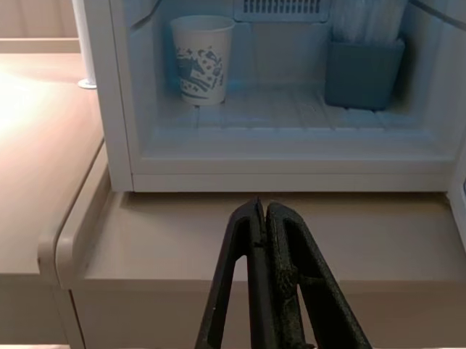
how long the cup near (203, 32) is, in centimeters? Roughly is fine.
10 cm
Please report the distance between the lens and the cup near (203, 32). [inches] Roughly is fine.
20 in
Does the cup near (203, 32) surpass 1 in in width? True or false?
true
